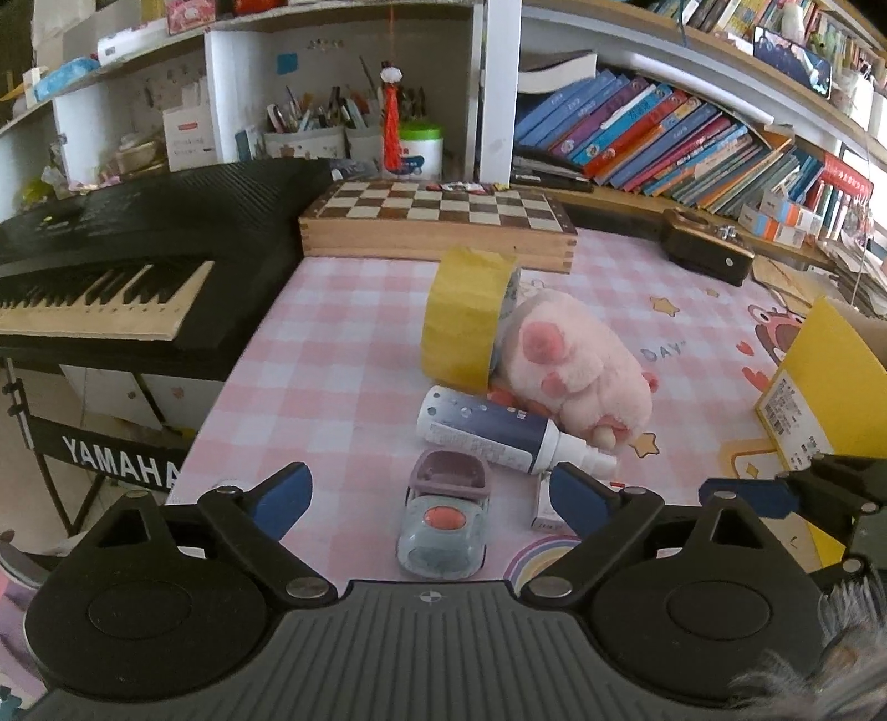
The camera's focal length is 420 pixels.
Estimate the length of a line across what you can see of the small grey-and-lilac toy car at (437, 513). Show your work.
True size ≈ 3.7 cm
Edge pixels: (405, 511), (487, 517)
Size in pixels = sqrt((487 - 405)^2 + (517 - 511)^2) = 82 px
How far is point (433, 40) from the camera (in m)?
0.568
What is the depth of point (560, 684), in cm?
3.9
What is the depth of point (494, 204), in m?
0.433
